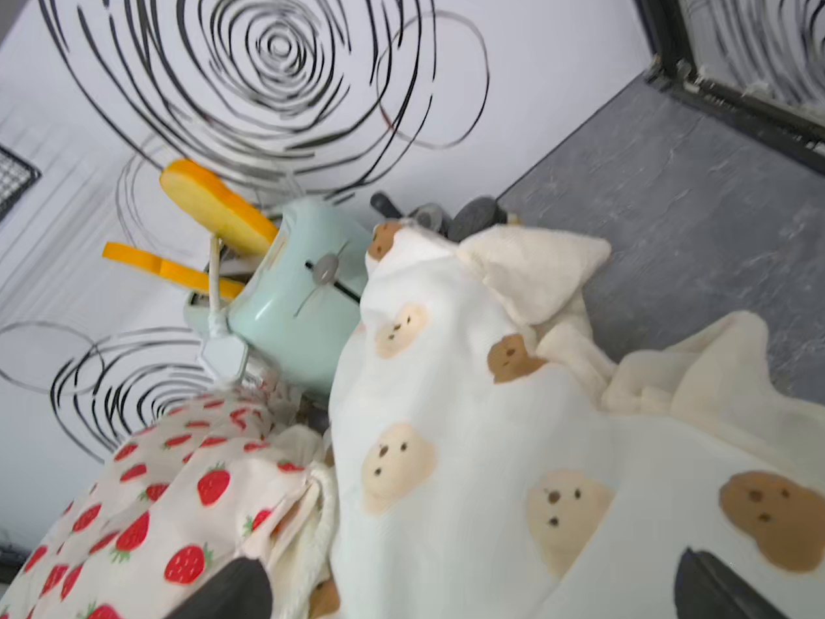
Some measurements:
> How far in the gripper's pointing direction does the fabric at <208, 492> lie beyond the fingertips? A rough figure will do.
About 4 inches
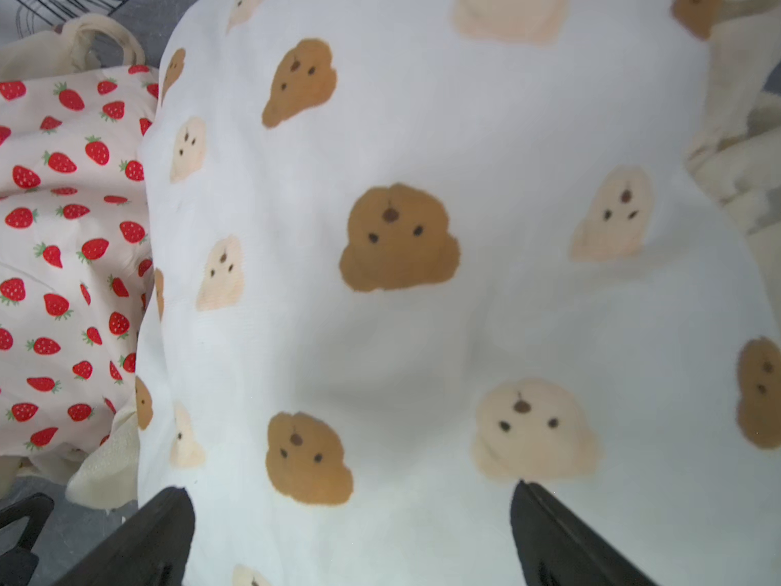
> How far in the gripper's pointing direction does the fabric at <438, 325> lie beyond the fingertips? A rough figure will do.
About 2 inches
